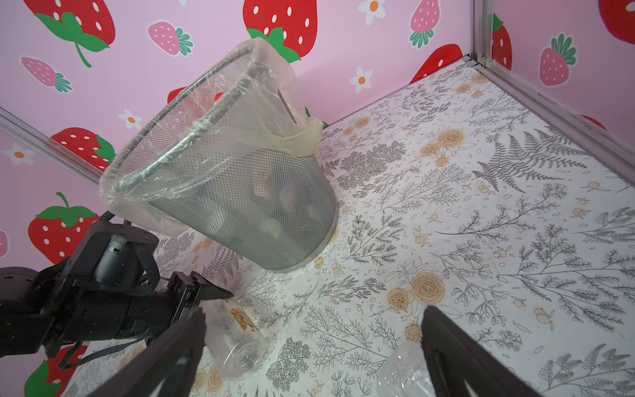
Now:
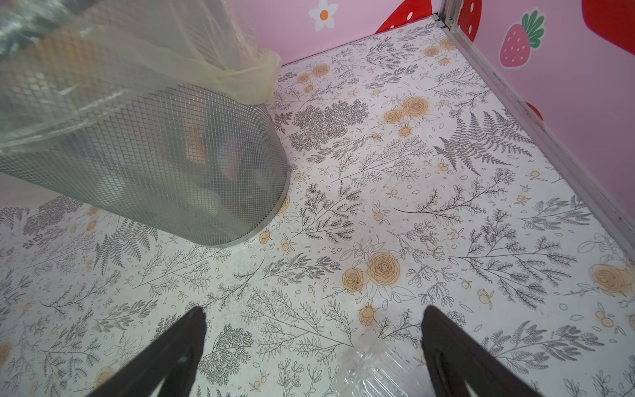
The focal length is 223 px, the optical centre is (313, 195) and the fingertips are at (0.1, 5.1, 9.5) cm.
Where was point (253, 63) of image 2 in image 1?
[302, 129]
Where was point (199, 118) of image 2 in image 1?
[269, 169]
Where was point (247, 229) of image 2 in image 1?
[303, 254]
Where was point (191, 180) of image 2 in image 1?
[263, 211]
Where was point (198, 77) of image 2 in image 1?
[268, 143]
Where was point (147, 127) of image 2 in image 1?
[239, 177]
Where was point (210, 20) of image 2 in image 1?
[274, 111]
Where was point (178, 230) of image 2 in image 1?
[253, 255]
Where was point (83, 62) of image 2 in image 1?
[213, 145]
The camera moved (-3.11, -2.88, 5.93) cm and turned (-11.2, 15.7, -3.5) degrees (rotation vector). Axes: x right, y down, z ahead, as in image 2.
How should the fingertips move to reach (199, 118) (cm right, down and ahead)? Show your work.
Same point in image 1: (269, 169)
Lens distortion: small
Corrected for the turn = (269, 169) rotated by (11.2, -15.7, 3.5) degrees = (199, 113)
Shift in y = 113 - 118 = -5 px, too small to triangulate
Depth ≈ 18.3 cm
Right of the camera ≈ -9.4 cm
Down from the camera ≈ -5.9 cm
Offset = (right, down, depth) - fingertips = (-9.4, -5.9, 18.3) - (0.1, 5.1, 9.5) = (-9.5, -11.0, 8.8) cm
Would the fingertips close on that exact spot? no
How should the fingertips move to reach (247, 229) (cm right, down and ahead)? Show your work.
Same point in image 1: (303, 254)
Lens distortion: small, but non-square pixels can throw off triangulation
Depth ≈ 32.2 cm
Right of the camera ≈ -9.6 cm
Down from the camera ≈ 4.6 cm
Offset = (right, down, depth) - fingertips = (-9.6, 4.6, 32.2) - (0.1, 5.1, 9.5) = (-9.7, -0.5, 22.7) cm
Would the fingertips close on that exact spot? no
